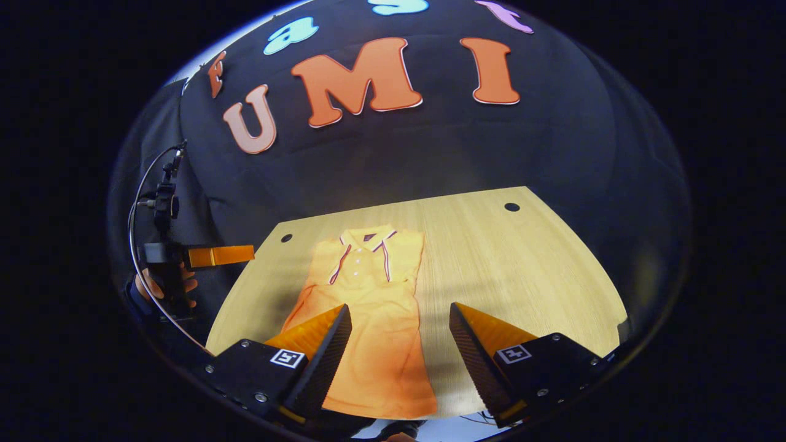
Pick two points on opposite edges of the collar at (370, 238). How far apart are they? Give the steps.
Real size ~ 15.4 cm
Endpoints: (341, 242), (391, 236)
Size in pixels = sqrt((391 - 341)**2 + (242 - 236)**2) = 50 px
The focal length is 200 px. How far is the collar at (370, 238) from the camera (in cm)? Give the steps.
Distance from the camera = focal length * real size / size in pixels = 200 * 15.4 / 50 = 61.6 cm
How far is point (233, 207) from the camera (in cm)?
69.2
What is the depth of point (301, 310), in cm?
36.8
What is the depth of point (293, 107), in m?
0.46
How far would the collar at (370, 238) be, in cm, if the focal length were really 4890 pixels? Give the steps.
Distance from the camera = focal length * real size / size in pixels = 4890 * 15.4 / 50 = 1506.1 cm
